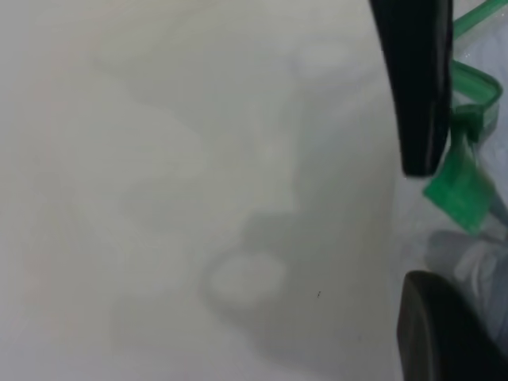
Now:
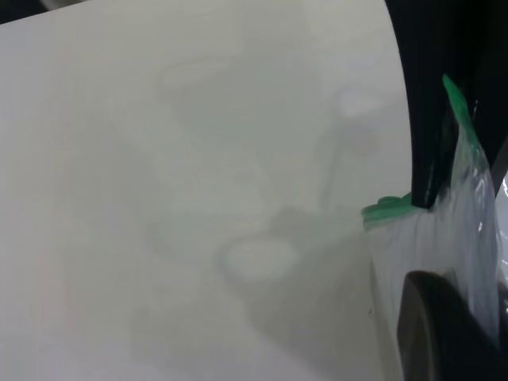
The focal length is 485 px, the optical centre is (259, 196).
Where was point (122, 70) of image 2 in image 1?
[18, 55]
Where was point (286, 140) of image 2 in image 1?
[208, 114]
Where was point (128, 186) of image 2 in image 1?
[36, 190]
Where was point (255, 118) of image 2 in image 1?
[172, 93]
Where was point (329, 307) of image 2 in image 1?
[271, 296]
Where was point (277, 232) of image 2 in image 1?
[208, 219]
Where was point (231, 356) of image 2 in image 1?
[169, 368]
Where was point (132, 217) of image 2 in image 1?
[44, 224]
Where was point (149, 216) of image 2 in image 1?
[63, 221]
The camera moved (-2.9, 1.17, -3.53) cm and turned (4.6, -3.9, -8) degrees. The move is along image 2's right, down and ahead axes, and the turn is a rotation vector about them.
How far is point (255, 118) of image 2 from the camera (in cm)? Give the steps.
Match in image 1: (172, 93)
Lens distortion: small
Without the rotation = (172, 93) rotated by (-4.6, 3.9, 8) degrees = (219, 125)
Shift in x = 219 - 255 = -36 px
Pixels from centre = 219 - 259 = -40 px
Depth = (focal length * move right - pixels from centre * move ahead) / shift = (485 * (-2.9) - (-40) * (-3.53)) / (-36) = (-1406.5 - 141.2) / (-36) = -1547.7 / (-36) = 43.0 cm
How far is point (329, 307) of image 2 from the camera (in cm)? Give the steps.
Match in image 1: (271, 296)
Lens distortion: small
Without the rotation = (271, 296) rotated by (-4.6, 3.9, 8) degrees = (287, 341)
Shift in x = 287 - 329 = -42 px
Pixels from centre = 287 - 259 = 28 px
Depth = (focal length * move right - pixels from centre * move ahead) / shift = (485 * (-2.9) - 28 * (-3.53)) / (-42) = (-1406.5 - (-98.84)) / (-42) = -1307.66 / (-42) = 31.1 cm
